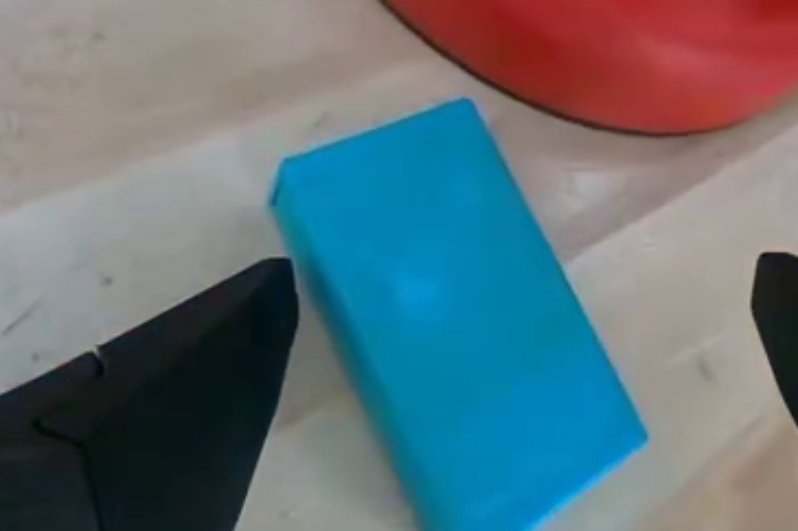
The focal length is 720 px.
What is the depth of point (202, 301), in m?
0.089
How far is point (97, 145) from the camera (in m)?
0.109
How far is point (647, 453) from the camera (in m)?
0.126
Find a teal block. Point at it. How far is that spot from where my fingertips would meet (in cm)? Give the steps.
Where the fingertips would meet: pixel (546, 298), depth ≈ 10.9 cm
Teal block: pixel (500, 409), depth ≈ 10.3 cm
Forward = object depth - fingertip depth = 10.3 - 10.9 = -0.6 cm
Right of the fingertips ≈ -0.7 cm
Down from the fingertips ≈ 1.5 cm
Distance = √(forward² + right² + down²) = √((-0.6)² + (-0.7)² + 1.5²) = 1.8 cm
